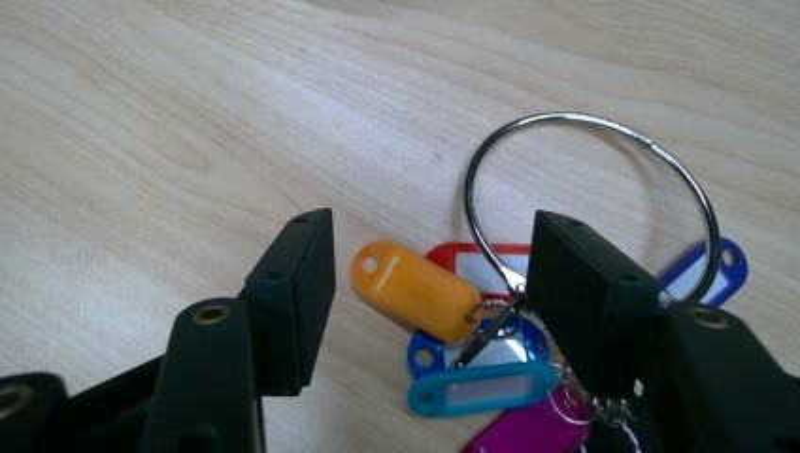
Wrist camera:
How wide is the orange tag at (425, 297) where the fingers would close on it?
I'd put it at 0.8 inches.
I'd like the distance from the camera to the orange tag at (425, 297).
Looks like 5.4 inches.
